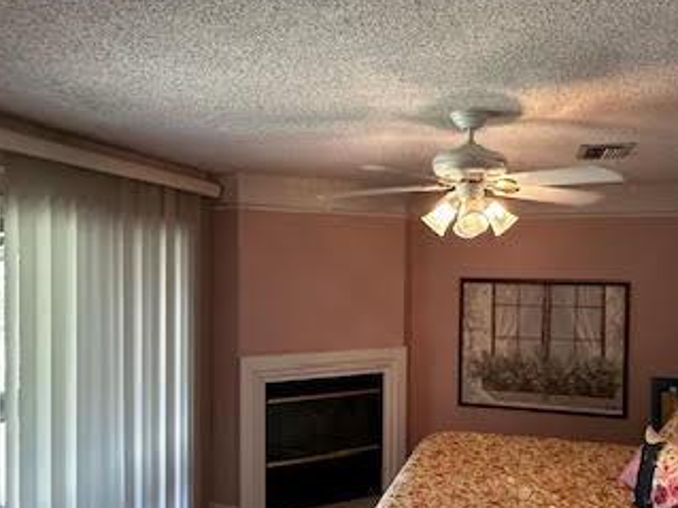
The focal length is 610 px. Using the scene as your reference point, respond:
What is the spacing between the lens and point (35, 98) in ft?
7.83

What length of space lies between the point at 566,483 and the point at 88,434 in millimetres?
2402

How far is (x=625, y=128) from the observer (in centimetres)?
250

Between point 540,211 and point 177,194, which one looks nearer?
point 177,194

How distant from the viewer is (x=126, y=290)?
11.0ft

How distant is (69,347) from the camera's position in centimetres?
301

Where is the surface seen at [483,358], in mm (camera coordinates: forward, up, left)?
(4590, -803, -1123)

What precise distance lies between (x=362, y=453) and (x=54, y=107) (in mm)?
3138

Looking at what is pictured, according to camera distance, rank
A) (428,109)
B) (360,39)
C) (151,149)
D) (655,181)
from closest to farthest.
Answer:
(360,39) → (428,109) → (151,149) → (655,181)

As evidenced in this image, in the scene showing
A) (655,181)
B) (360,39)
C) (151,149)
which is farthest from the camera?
(655,181)

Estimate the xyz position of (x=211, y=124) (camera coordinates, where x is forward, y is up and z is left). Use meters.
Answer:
(2.69, 0.54, 0.52)

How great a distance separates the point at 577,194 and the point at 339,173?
181 cm

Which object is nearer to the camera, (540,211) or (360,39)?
(360,39)

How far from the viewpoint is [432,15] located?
4.81 feet

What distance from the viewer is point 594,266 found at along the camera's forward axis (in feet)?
14.3

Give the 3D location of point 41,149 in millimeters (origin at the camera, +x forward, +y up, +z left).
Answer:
(2706, 424, 1212)

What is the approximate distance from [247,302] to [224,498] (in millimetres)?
1322

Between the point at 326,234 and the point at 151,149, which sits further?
the point at 326,234

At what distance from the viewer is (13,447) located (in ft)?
8.94

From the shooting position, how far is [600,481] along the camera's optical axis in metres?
3.02

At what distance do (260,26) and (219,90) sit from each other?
62 cm

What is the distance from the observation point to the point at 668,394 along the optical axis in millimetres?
3943

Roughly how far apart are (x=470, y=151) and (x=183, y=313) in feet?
7.36
